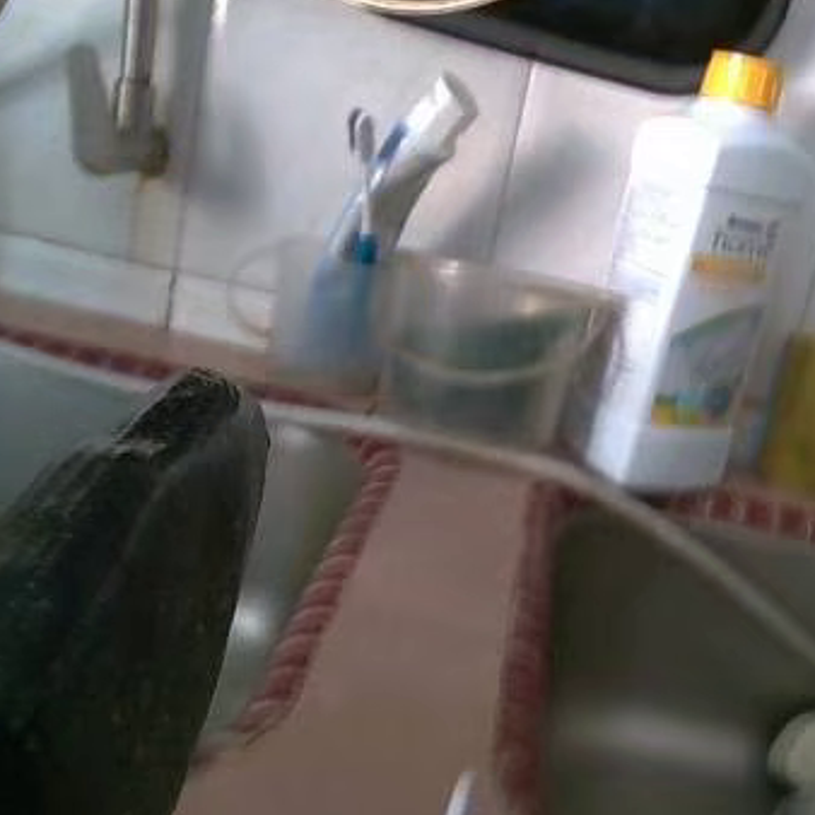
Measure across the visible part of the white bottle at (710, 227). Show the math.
Actual span ≈ 22.8 cm
Edges: (662, 491), (742, 57)
Span in the image = √((742 − 662)² + (491 − 57)²) = 441 px
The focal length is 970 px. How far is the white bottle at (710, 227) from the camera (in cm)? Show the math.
Depth = focal length × actual span / span in the image = 970 × 22.8 / 441 = 50.1 cm
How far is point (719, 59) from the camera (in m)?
0.492
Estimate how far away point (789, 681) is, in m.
0.544
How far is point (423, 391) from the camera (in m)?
0.497
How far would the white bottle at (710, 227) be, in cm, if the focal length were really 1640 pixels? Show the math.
Depth = focal length × actual span / span in the image = 1640 × 22.8 / 441 = 84.8 cm
